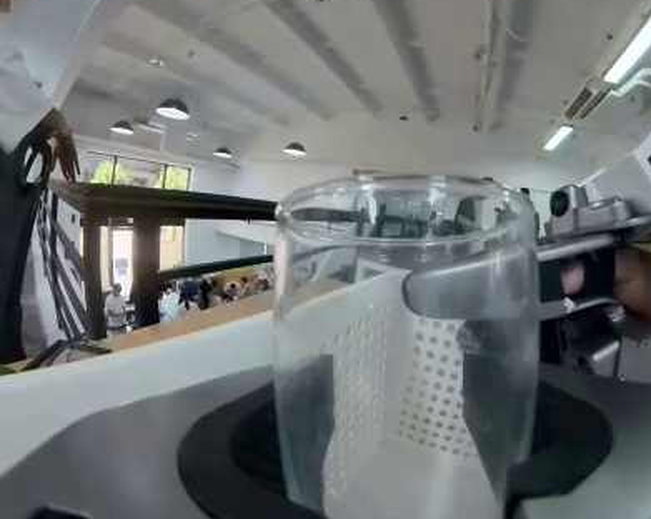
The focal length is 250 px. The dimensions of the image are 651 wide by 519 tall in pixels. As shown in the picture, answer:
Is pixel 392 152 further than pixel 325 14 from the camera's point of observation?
Yes

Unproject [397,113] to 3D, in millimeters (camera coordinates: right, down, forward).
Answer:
(1601, -3580, 5339)

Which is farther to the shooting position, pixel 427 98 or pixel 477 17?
pixel 427 98

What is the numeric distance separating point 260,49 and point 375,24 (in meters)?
2.116

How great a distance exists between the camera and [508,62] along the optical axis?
2208 mm

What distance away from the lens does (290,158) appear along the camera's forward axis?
6.819m

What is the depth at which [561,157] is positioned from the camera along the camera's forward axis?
12.150 feet

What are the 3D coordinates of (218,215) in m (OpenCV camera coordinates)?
(-0.369, -0.145, 0.865)

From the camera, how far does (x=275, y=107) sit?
5797 millimetres

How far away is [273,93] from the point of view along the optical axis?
16.690 feet

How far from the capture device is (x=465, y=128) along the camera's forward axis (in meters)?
4.722

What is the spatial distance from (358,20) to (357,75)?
1580 millimetres

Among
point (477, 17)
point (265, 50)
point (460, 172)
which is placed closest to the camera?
point (477, 17)

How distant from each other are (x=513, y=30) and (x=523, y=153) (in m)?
3.496

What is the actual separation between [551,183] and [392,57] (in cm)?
446.7

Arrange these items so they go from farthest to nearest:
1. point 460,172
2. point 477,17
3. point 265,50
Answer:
1. point 460,172
2. point 265,50
3. point 477,17

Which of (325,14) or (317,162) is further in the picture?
(317,162)

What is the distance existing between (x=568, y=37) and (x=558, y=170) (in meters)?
3.645

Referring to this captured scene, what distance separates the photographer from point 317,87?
4.806 metres

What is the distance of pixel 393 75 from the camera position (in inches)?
149.60

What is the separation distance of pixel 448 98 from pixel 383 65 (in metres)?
1.559

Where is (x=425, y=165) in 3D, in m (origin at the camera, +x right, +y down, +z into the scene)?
(2.319, -2.275, 5.383)

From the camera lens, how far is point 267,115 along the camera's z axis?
6.115 metres
